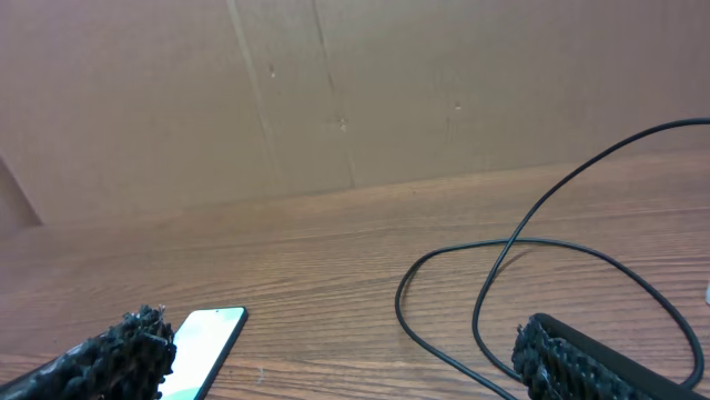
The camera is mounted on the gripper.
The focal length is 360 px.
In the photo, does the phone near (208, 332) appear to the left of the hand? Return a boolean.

True

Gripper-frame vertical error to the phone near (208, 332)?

0.217 m down

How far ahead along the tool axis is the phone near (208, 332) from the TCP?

Roughly 0.214 m

